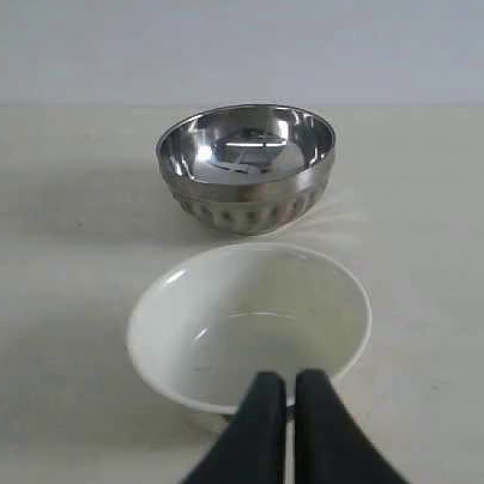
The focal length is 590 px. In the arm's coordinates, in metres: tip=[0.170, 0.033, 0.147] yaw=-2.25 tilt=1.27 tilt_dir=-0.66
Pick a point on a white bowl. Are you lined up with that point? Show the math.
White bowl: pixel (249, 324)
Where the gripper would land if lowered straight down: below the picture
Gap right in the picture ≈ -0.034 m
Gap up in the picture ≈ 0.196 m
Picture right, in the arm's axes = (cos(yaw), sin(yaw)) = (cos(-2.25), sin(-2.25)) = (-0.628, -0.778)
Picture up, in the arm's axes = (-sin(yaw), cos(yaw)) = (0.778, -0.628)
Move = gap right * picture right + gap up * picture up = -0.034 * (-0.628, -0.778) + 0.196 * (0.778, -0.628) = (0.174, -0.097) m
Goal = tip + move = (0.170, 0.033) + (0.174, -0.097) = (0.344, -0.064) m
Length of the move = sqrt(0.174^2 + (-0.097)^2) = 0.199 m
Lined up (within 0.02 m)? 0.199 >= 0.02, so no
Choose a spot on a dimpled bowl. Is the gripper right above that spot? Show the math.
Dimpled bowl: pixel (246, 163)
Where the gripper would land if lowered straight down: below the picture
Gap right in the picture ≈ -0.044 m
Gap up in the picture ≈ 0.365 m
Picture right, in the arm's axes = (cos(yaw), sin(yaw)) = (cos(-2.25), sin(-2.25)) = (-0.628, -0.778)
Picture up, in the arm's axes = (-sin(yaw), cos(yaw)) = (0.778, -0.628)
Move = gap right * picture right + gap up * picture up = -0.044 * (-0.628, -0.778) + 0.365 * (0.778, -0.628) = (0.312, -0.195) m
Goal = tip + move = (0.170, 0.033) + (0.312, -0.195) = (0.482, -0.162) m
Length of the move = sqrt(0.312^2 + (-0.195)^2) = 0.368 m
Lined up (within 0.02 m)? 0.368 >= 0.02, so no
